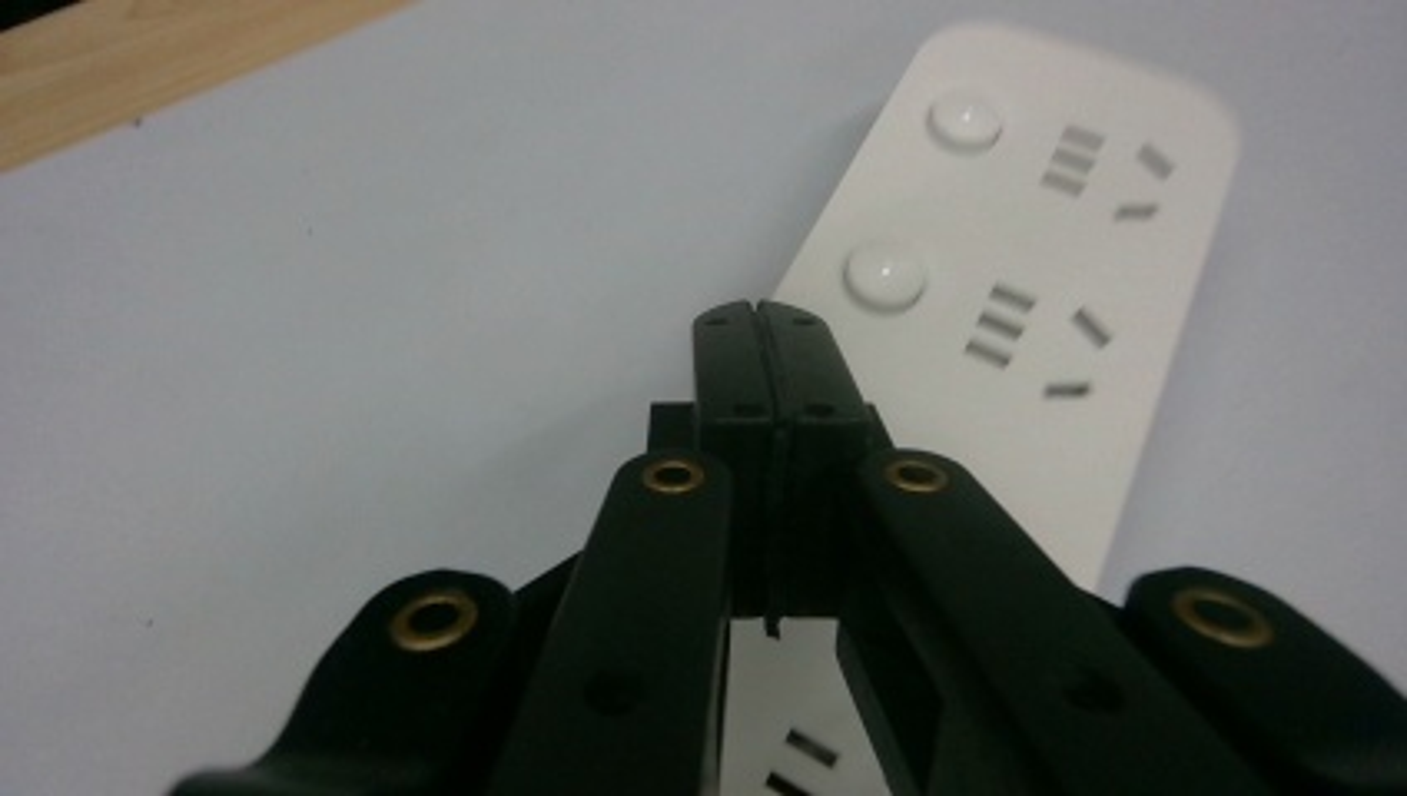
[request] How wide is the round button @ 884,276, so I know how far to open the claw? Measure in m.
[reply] 0.015 m.
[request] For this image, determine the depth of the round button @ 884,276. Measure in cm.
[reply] 13.4 cm.
